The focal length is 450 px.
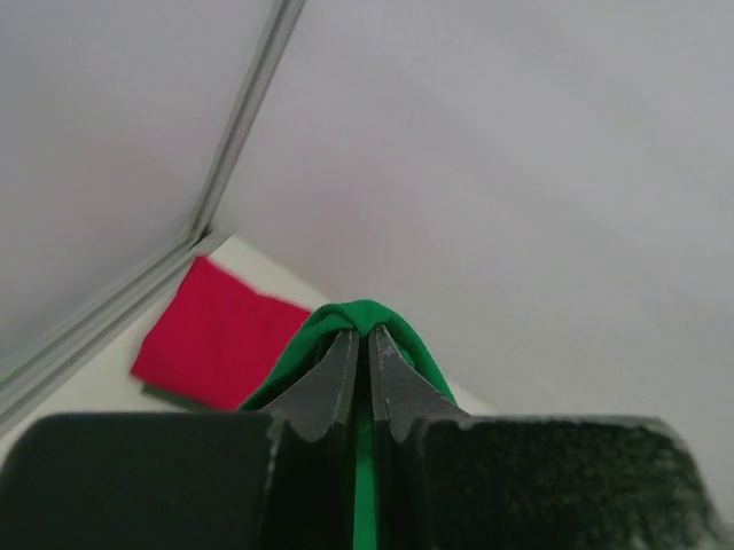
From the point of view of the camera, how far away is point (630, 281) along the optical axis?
0.692 meters

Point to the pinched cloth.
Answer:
(365, 320)

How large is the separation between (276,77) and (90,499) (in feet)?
2.297

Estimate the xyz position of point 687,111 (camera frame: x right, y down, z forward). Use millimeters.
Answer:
(394, -211, 550)

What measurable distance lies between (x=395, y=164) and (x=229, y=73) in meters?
0.260

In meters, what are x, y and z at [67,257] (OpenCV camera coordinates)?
(-0.352, -0.029, 0.518)

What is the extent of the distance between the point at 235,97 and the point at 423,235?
0.355 meters

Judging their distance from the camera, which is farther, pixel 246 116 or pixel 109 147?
pixel 246 116

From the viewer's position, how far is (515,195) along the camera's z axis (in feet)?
2.167

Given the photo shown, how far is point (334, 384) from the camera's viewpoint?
9.4cm

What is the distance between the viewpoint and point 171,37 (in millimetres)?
441

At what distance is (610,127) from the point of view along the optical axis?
582 mm

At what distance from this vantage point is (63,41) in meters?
0.330

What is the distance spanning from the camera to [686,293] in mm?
679

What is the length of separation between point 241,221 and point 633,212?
63.0 cm

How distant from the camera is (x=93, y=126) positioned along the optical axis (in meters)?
0.419

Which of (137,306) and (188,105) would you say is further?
(137,306)

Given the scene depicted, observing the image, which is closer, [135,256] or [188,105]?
[188,105]
